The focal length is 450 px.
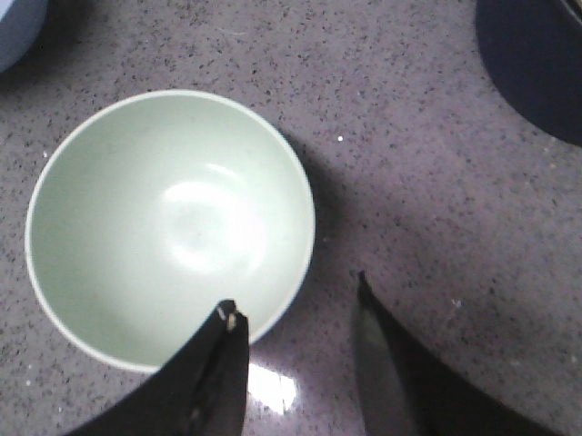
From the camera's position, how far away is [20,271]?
26.1 cm

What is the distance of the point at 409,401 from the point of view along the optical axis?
0.069 m

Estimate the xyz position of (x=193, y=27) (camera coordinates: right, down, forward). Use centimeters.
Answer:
(-6.0, -11.3, 28.4)

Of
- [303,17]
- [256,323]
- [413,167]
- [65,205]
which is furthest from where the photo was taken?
[303,17]

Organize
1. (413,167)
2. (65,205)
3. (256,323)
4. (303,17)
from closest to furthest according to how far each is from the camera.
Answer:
(256,323) < (65,205) < (413,167) < (303,17)

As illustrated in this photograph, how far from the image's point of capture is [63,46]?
0.931 feet

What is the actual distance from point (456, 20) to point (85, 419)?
31.4 cm

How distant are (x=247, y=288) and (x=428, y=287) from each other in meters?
0.100

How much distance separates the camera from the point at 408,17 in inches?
10.96

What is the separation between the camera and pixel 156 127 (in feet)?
0.757

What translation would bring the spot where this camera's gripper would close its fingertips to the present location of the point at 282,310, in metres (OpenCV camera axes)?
(-0.005, 0.012, 0.074)

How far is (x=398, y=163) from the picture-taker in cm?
26.2

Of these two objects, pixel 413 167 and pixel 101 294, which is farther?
pixel 413 167

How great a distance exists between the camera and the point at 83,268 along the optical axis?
22.9 cm

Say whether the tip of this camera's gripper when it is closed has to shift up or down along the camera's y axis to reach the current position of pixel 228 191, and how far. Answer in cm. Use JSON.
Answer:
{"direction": "up", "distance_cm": 4.1}

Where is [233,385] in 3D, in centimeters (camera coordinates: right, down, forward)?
(-1.2, 3.8, 9.5)

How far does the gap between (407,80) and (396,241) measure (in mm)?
98

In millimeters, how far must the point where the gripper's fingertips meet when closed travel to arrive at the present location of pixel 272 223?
128

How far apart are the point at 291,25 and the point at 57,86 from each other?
0.492 feet

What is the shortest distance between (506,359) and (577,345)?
0.127 ft

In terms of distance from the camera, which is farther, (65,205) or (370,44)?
(370,44)

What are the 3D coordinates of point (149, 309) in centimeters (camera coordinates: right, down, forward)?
(-7.4, 5.4, 24.0)

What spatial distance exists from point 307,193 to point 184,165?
0.088m

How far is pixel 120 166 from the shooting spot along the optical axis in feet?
0.781

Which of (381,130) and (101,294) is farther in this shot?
(381,130)

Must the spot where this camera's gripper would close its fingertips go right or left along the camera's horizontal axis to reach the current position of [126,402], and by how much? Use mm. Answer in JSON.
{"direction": "left", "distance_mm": 28}

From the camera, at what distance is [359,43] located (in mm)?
277
